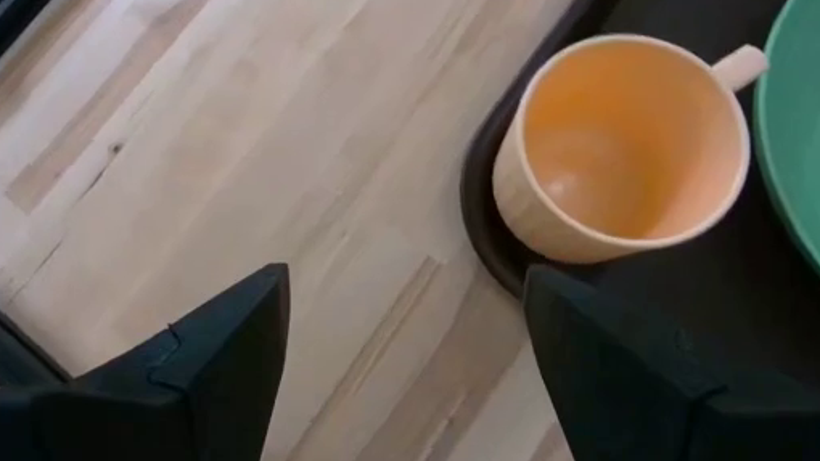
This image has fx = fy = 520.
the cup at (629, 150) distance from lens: 26.7 cm
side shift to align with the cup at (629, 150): 12.3 cm to the right
